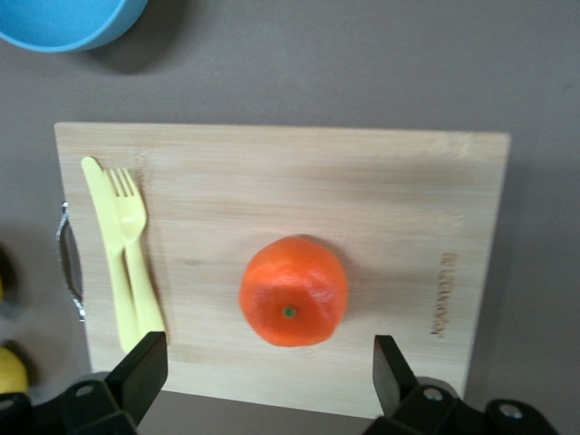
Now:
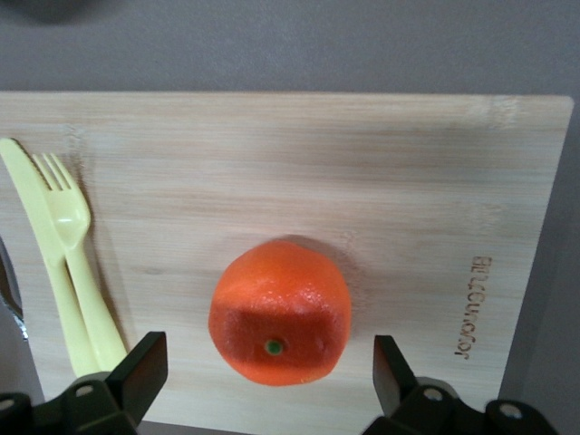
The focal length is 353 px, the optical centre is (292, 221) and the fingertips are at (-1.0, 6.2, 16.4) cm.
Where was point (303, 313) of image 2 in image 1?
[312, 287]
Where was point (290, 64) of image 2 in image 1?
[304, 106]
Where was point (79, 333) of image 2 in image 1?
[129, 313]
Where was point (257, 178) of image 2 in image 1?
[277, 189]
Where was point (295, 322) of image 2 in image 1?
[306, 293]
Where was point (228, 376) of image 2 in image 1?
[247, 351]
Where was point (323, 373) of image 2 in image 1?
[326, 336]
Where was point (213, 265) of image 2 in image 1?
[240, 258]
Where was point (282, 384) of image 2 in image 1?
[294, 344]
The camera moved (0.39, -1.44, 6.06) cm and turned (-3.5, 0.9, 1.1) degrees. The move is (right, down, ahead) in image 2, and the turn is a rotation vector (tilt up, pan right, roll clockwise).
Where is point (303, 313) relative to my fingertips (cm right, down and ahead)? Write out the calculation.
In image 1: (312, 287)
Lens distortion: small
Without the rotation = (312, 287) rotated by (3.5, -0.9, -1.1) degrees = (307, 265)
Parallax in y = 265 − 313 = -48 px
Pixels from centre = 265 − 221 = 44 px
Depth = (focal length × move down − pixels from centre × move ahead) ÷ parallax = (353 × (-1.44) − 44 × 6.06) ÷ (-48) = (-508.32 − 266.64) ÷ (-48) = -774.96 ÷ (-48) = 16.1 cm
Right of the camera = (x − centre x) × depth ÷ focal length = (303 − 292) × 16.1 ÷ 353 = 0.5 cm
Down from the camera = (y − centre y) × depth ÷ focal length = (313 − 221) × 16.1 ÷ 353 = 4.2 cm
Offset = (right, down, depth) − fingertips = (0.5, 4.2, 16.1) − (-1.0, 6.2, 16.4) = (1.5, -2.0, -0.3) cm
Would closing now pinch that exact spot? no
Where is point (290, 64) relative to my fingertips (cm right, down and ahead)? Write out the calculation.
In image 1: (304, 106)
Lens distortion: small
Without the rotation = (304, 106) rotated by (3.5, -0.9, -1.1) degrees = (296, 82)
Parallax in y = 82 − 64 = 18 px
Pixels from centre = 82 − 221 = -139 px
Depth = (focal length × move down − pixels from centre × move ahead) ÷ parallax = (353 × (-1.44) − (-139) × 6.06) ÷ 18 = (-508.32 − (-842.34)) ÷ 18 = 334.02 ÷ 18 = 18.6 cm
Right of the camera = (x − centre x) × depth ÷ focal length = (290 − 292) × 18.6 ÷ 353 = -0.1 cm
Down from the camera = (y − centre y) × depth ÷ focal length = (64 − 221) × 18.6 ÷ 353 = -8.3 cm
Offset = (right, down, depth) − fingertips = (-0.1, -8.3, 18.6) − (-1.0, 6.2, 16.4) = (0.9, -14.5, 2.2) cm
Would closing now pinch that exact spot? no
